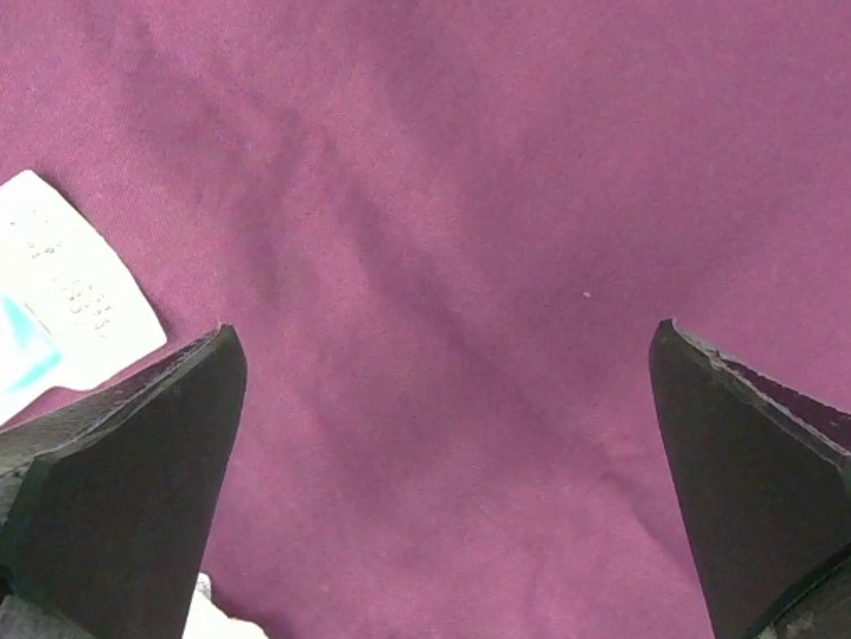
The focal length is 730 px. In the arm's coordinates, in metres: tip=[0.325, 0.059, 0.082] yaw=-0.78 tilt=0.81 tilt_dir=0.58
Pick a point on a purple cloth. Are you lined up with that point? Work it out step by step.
Purple cloth: at (464, 112)
Spot straight below the gripper: (398, 294)
Gap right in the image: about 0.020 m
Gap up in the image: about 0.054 m
Image right, in the arm's axes = (cos(yaw), sin(yaw)) = (cos(-0.78), sin(-0.78)) = (0.711, -0.703)
Image up, in the arm's axes = (-sin(yaw), cos(yaw)) = (0.703, 0.711)
Move = gap right * image right + gap up * image up = 0.020 * (0.711, -0.703) + 0.054 * (0.703, 0.711) = (0.052, 0.024) m
Target = tip + move = (0.325, 0.059) + (0.052, 0.024) = (0.377, 0.083) m
Distance to move = sqrt(0.052^2 + 0.024^2) = 0.057 m
Lined up (within 0.02 m)? 0.057 >= 0.02, so no
